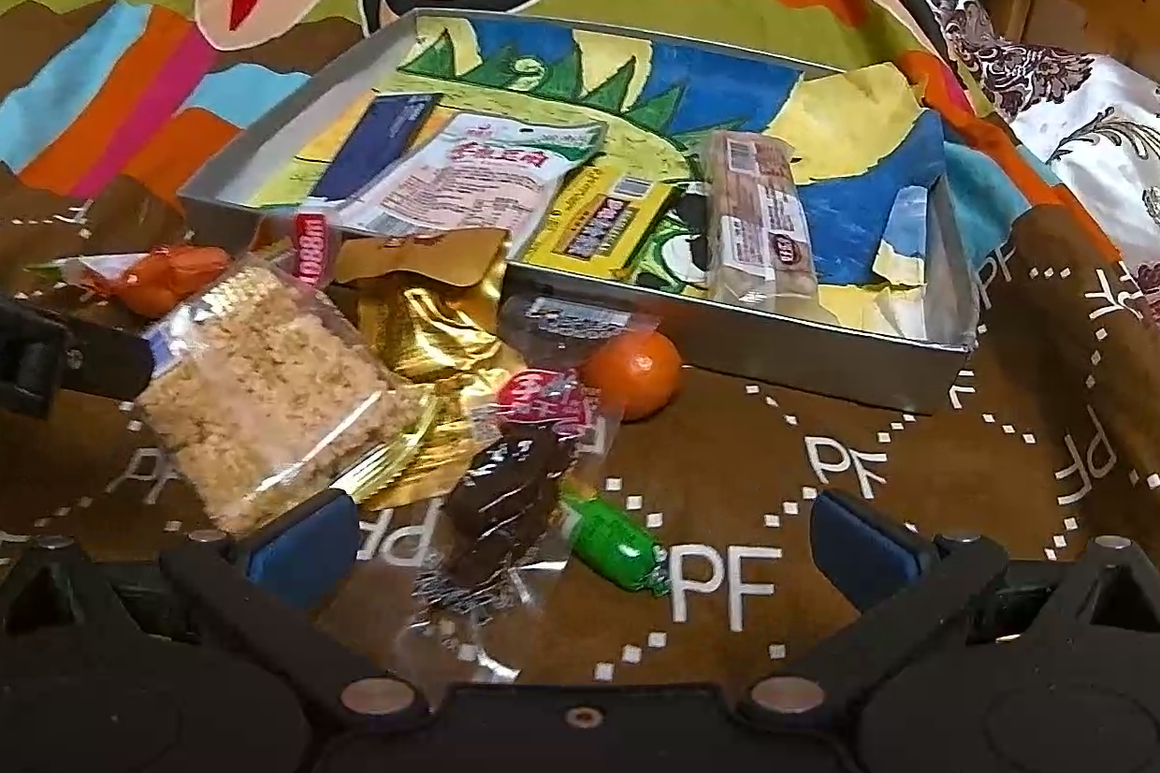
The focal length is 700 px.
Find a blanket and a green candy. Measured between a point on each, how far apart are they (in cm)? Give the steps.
Blanket: pixel (43, 118), depth ≈ 33.0 cm
Green candy: pixel (600, 532), depth ≈ 19.2 cm
Gap across the image ≈ 39.5 cm
Depth gap = 33.0 − 19.2 = 13.8 cm
Straight-line distance = √(gap across the image² + depth gap²) = √(39.5² + 13.8²) = 41.8 cm
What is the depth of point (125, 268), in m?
0.273
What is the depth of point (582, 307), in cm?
24.5
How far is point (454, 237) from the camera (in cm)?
24.4
